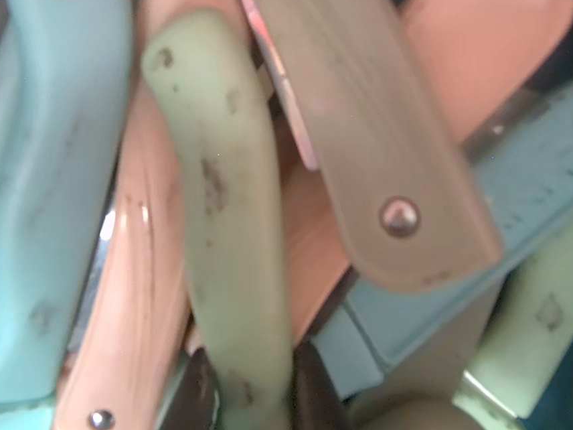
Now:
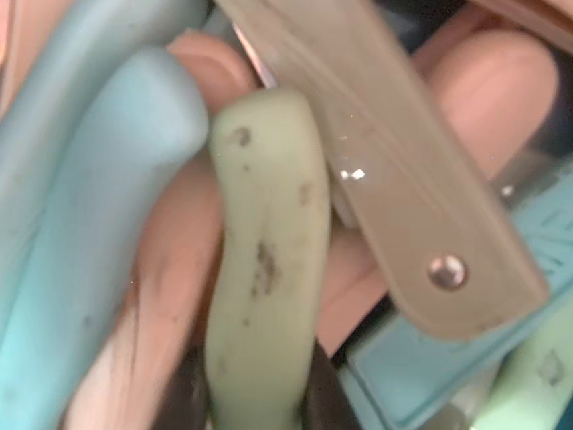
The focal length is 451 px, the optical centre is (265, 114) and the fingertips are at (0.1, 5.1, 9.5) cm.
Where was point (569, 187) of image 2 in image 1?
[561, 114]
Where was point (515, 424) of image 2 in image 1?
[510, 372]
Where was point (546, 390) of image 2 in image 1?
[544, 336]
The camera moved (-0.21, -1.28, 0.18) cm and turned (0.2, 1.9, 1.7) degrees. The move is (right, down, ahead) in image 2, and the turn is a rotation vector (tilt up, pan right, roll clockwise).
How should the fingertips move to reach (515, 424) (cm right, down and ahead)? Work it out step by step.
Match in image 1: (510, 372)
Lens distortion: small
With the camera's turn undone = (510, 372) rotated by (-0.2, -1.9, -1.7) degrees = (499, 363)
Disparity in y = 363 − 424 = -61 px
Pixels from centre = 363 − 114 = 249 px
Depth = (focal length × move down − pixels from centre × move ahead) / disparity = (451 × (-1.28) − 249 × 0.18) / (-61) = (-577.28 − 44.82) / (-61) = -622.1 / (-61) = 10.2 cm
Right of the camera ≈ 5.7 cm
Down from the camera ≈ 6.6 cm
From the fingertips = (right, down, depth) − fingertips = (5.7, 6.6, 10.2) − (0.1, 5.1, 9.5) = (5.6, 1.5, 0.7) cm
Between the fingers? no
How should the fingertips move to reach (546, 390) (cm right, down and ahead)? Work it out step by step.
Match in image 1: (544, 336)
Lens distortion: small
With the camera's turn undone = (544, 336) rotated by (-0.2, -1.9, -1.7) degrees = (530, 326)
Disparity in y = 326 − 390 = -64 px
Pixels from centre = 326 − 114 = 212 px
Depth = (focal length × move down − pixels from centre × move ahead) / disparity = (451 × (-1.28) − 212 × 0.18) / (-64) = (-577.28 − 38.16) / (-64) = -615.44 / (-64) = 9.6 cm
Right of the camera ≈ 6.0 cm
Down from the camera ≈ 5.5 cm
From the fingertips = (right, down, depth) − fingertips = (6.0, 5.5, 9.6) − (0.1, 5.1, 9.5) = (5.9, 0.4, 0.1) cm
Between the fingers? no
